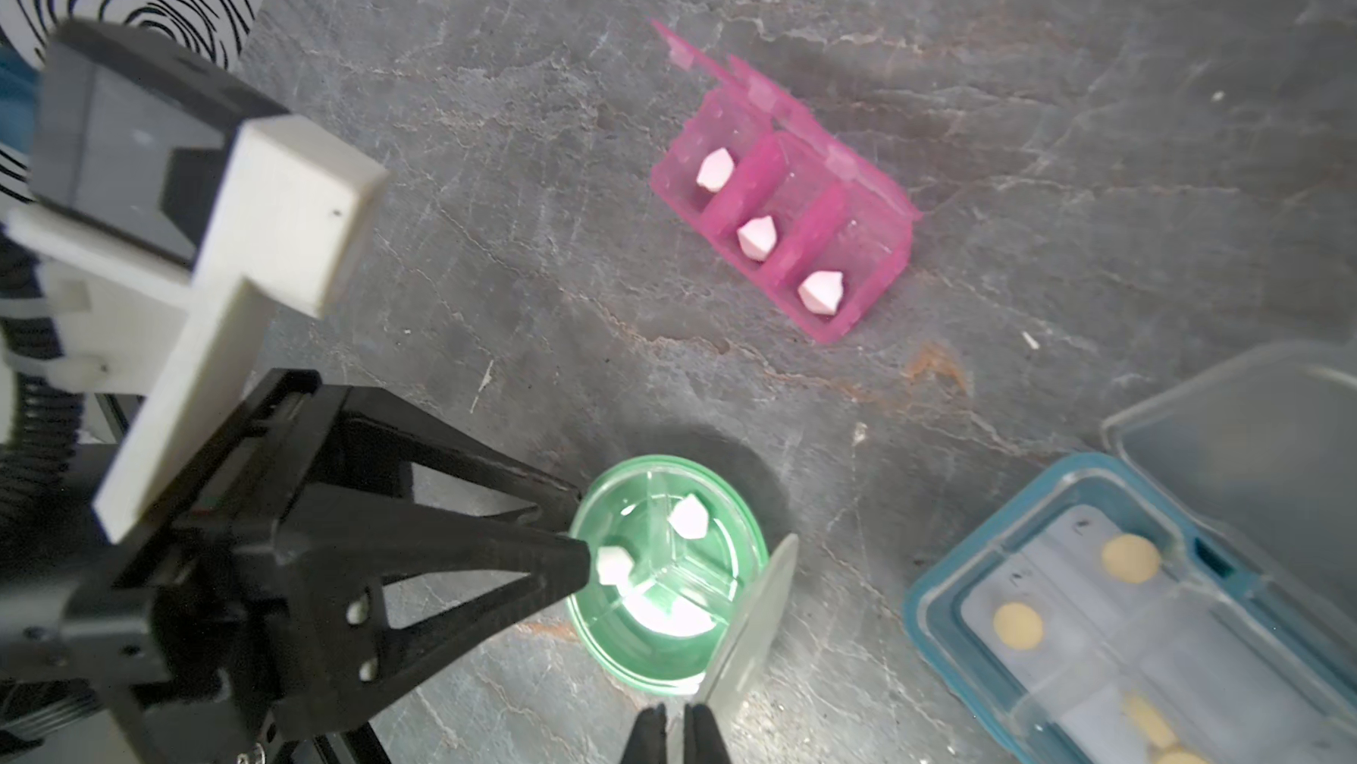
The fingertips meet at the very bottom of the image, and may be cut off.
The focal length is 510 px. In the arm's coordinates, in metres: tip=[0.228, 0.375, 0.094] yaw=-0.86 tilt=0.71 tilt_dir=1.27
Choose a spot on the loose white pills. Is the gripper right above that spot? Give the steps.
Loose white pills: pixel (690, 516)
Spot straight below the gripper: (781, 633)
Gap right in the picture: about -0.027 m
Gap up in the picture: about 0.036 m
Picture right, in the arm's axes = (cos(yaw), sin(yaw)) = (cos(-0.86), sin(-0.86)) = (0.652, -0.758)
Picture up, in the arm's axes = (-sin(yaw), cos(yaw)) = (0.758, 0.652)
Move = gap right * picture right + gap up * picture up = -0.027 * (0.652, -0.758) + 0.036 * (0.758, 0.652) = (0.010, 0.044) m
Goal = tip + move = (0.228, 0.375) + (0.010, 0.044) = (0.238, 0.419) m
Distance to move = sqrt(0.010^2 + 0.044^2) = 0.045 m
Lined up (within 0.02 m)? 0.045 >= 0.02, so no
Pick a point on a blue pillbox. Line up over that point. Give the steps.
Blue pillbox: pixel (976, 617)
Spot straight below the gripper: (781, 633)
Gap right in the picture: about 0.057 m
Gap up in the picture: about 0.010 m
Picture right, in the arm's axes = (cos(yaw), sin(yaw)) = (cos(-0.86), sin(-0.86)) = (0.652, -0.758)
Picture up, in the arm's axes = (-sin(yaw), cos(yaw)) = (0.758, 0.652)
Move = gap right * picture right + gap up * picture up = 0.057 * (0.652, -0.758) + 0.010 * (0.758, 0.652) = (0.045, -0.037) m
Goal = tip + move = (0.228, 0.375) + (0.045, -0.037) = (0.273, 0.338) m
Distance to move = sqrt(0.045^2 + (-0.037)^2) = 0.058 m
Lined up already (within 0.02 m)? 0.058 >= 0.02, so no
